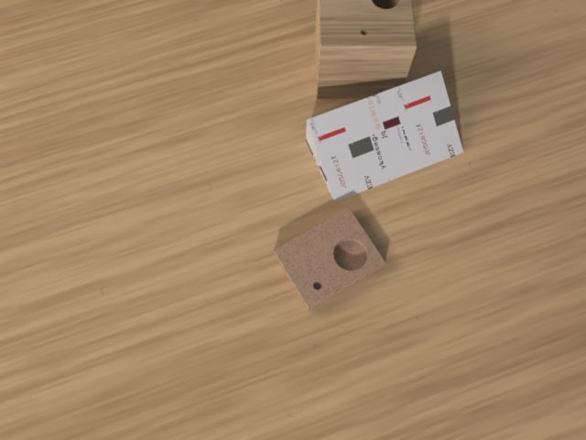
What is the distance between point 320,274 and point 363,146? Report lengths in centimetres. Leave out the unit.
10
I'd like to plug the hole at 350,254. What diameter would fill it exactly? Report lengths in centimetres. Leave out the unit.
2
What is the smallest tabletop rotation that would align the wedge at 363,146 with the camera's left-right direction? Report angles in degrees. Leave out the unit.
22
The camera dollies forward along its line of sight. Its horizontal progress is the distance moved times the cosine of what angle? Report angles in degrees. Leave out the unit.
70
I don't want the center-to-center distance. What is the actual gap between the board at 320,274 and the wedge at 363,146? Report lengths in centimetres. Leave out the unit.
1
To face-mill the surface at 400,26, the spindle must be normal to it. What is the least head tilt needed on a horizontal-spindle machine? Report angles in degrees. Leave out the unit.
90
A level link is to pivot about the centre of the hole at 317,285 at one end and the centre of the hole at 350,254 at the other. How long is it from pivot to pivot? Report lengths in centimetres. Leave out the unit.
3
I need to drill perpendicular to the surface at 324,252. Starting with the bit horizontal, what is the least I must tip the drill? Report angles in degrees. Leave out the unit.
90
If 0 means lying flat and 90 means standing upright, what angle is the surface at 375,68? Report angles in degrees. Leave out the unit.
90
